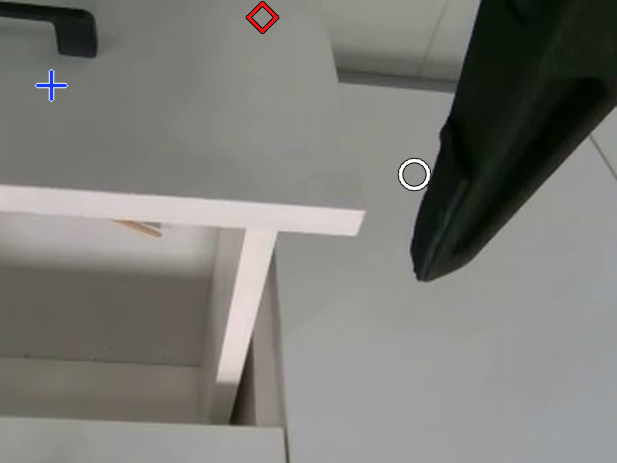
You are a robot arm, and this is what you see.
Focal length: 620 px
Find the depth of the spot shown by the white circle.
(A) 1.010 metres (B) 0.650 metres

B

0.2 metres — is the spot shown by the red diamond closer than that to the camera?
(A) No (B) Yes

A

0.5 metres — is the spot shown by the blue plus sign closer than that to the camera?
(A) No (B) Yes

B

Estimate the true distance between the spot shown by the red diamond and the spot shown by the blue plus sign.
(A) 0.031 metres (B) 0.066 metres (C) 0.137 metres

C

